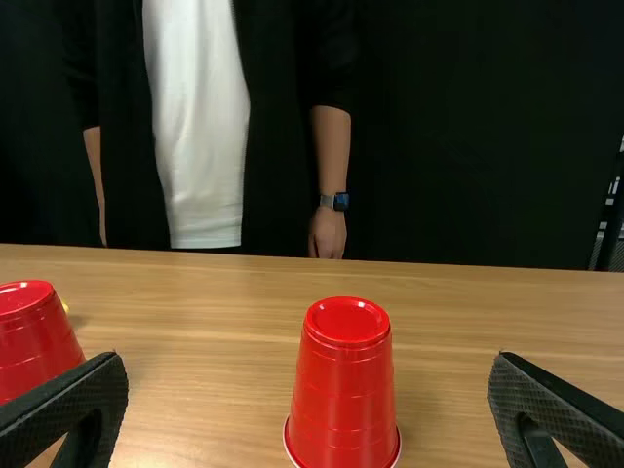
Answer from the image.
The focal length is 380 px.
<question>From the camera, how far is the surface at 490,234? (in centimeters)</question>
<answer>90.4 centimeters.</answer>
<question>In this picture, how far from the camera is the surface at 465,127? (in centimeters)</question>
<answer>82.4 centimeters.</answer>
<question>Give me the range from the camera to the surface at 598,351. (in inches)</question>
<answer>16.4 inches.</answer>
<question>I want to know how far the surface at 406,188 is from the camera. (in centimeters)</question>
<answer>87.1 centimeters.</answer>
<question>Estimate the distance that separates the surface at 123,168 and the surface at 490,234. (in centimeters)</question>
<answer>80.9 centimeters.</answer>
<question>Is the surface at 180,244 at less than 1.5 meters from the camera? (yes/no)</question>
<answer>Yes.</answer>
